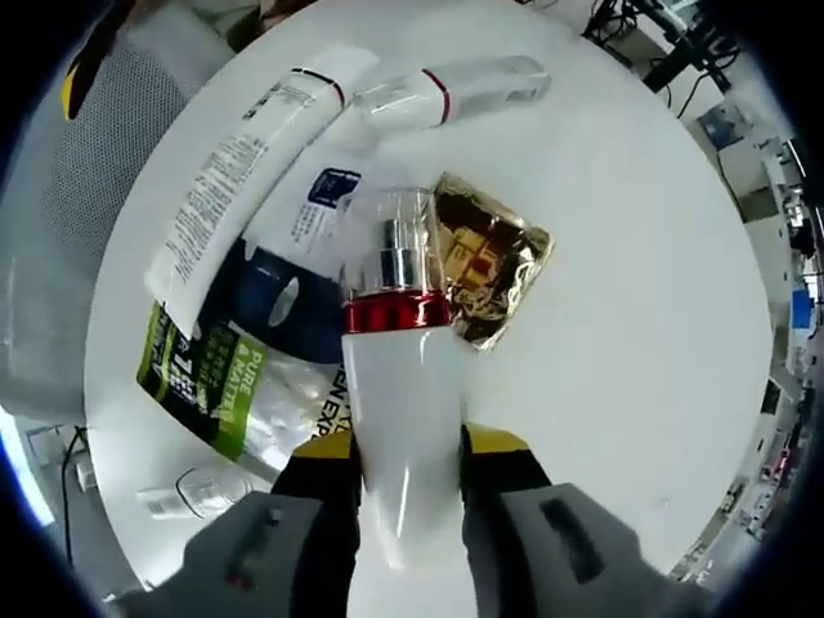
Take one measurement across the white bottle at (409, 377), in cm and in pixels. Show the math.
Actual size ≈ 3.8 cm
Endpoints: (348, 383), (458, 374)
Size in the image = sqrt((458 - 348)^2 + (383 - 374)^2) = 110 px
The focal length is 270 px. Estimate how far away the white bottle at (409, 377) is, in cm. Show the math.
Distance = focal length * actual size / size in the image = 270 * 3.8 / 110 = 9.3 cm
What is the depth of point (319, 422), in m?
0.116
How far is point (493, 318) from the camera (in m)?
0.121
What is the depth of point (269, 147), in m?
0.099
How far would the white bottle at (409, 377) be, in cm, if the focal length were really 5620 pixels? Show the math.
Distance = focal length * actual size / size in the image = 5620 * 3.8 / 110 = 194.1 cm
